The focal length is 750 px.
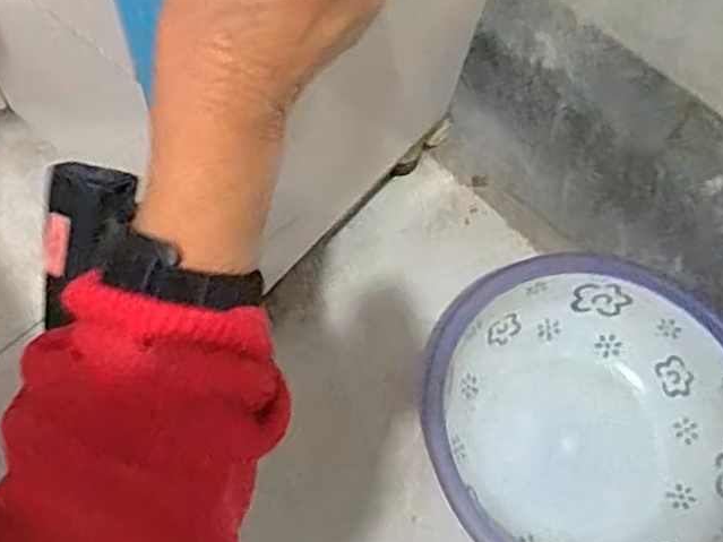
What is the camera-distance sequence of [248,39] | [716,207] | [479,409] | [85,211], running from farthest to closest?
[479,409] → [716,207] → [85,211] → [248,39]

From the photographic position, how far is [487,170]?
0.900 meters

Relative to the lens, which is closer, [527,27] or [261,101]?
[261,101]

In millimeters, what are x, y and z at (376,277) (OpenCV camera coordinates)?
(15, 7, 832)

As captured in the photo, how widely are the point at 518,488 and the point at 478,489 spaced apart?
0.046m

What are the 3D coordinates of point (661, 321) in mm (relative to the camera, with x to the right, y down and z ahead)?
(302, 51, 782)

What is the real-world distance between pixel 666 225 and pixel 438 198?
0.248 m

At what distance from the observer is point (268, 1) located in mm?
249

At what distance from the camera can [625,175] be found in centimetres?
75.3

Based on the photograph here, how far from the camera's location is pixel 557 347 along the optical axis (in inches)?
32.20

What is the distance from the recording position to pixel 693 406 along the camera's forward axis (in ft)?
2.532

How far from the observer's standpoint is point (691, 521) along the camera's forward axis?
0.739 m

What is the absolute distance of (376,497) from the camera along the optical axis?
0.767 m

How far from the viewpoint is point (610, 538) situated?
0.740 metres

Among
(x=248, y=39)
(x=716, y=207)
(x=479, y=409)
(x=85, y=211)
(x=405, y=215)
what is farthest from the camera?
(x=405, y=215)

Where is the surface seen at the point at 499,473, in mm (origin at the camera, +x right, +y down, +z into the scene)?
(135, 199, 755)

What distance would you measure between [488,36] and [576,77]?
0.318 feet

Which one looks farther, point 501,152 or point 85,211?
point 501,152

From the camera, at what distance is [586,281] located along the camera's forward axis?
0.771 m

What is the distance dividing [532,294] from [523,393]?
0.109 metres

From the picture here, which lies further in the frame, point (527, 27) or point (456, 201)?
point (456, 201)

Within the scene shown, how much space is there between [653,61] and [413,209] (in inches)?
12.24

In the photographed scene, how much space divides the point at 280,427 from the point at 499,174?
677 millimetres
